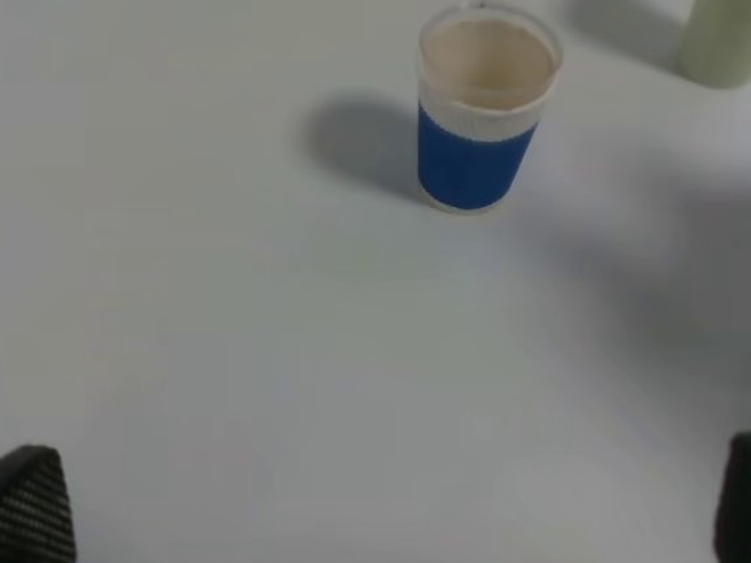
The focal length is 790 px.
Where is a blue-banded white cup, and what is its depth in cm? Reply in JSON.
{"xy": [478, 129], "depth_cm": 35.8}
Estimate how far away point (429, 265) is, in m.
0.404
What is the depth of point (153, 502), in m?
0.321
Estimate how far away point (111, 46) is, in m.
0.497
